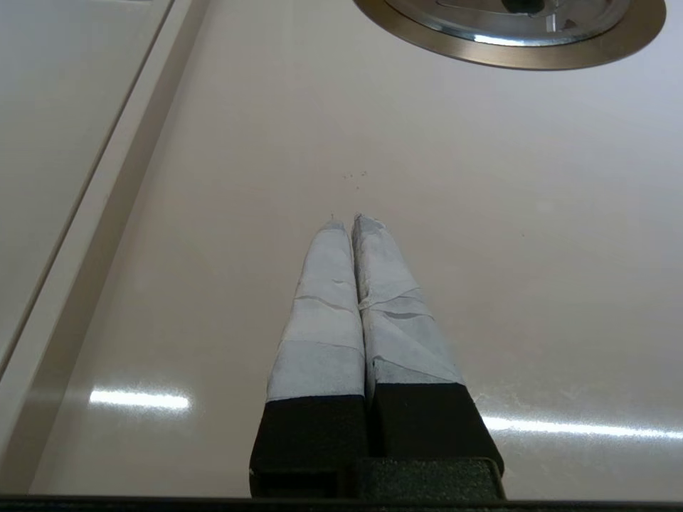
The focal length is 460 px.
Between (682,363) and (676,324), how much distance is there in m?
0.022

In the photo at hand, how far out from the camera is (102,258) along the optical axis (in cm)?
25.2

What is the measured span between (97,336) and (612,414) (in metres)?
0.262

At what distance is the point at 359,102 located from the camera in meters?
0.357

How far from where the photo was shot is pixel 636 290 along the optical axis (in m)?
0.270

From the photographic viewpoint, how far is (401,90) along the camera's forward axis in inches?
14.47

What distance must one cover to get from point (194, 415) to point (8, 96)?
30.1cm

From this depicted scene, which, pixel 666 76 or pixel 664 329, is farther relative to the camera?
pixel 666 76

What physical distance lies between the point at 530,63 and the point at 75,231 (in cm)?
36.5

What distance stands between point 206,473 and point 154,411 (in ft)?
0.131

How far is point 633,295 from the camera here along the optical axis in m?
0.268

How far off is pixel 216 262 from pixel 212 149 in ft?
0.312

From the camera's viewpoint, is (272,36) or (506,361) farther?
(272,36)

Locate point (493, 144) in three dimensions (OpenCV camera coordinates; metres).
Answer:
(0.106, -0.079, 0.335)

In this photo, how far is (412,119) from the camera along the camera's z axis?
348 mm

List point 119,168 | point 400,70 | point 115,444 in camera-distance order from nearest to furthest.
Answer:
point 115,444
point 119,168
point 400,70

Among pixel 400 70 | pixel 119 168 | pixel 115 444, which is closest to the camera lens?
pixel 115 444

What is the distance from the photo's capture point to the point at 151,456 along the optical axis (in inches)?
8.04

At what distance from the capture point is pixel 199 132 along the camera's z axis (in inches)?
12.82

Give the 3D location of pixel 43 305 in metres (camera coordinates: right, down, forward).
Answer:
(-0.151, 0.025, 0.221)

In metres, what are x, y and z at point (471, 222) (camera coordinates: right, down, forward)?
(0.080, -0.020, 0.293)

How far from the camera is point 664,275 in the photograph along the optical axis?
0.276 m

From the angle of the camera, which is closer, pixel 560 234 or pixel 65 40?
pixel 560 234
